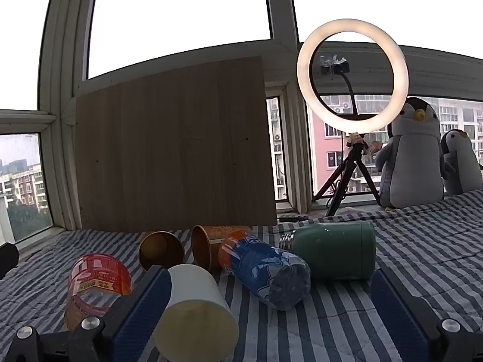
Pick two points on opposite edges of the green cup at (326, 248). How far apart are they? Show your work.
Physical span ~ 7.3 cm
Edges: (326, 223), (327, 279)
Apparent span = sqrt((327 - 326)**2 + (279 - 223)**2) = 56 px
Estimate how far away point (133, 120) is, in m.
0.604
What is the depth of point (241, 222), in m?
0.616
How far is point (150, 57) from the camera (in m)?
0.639
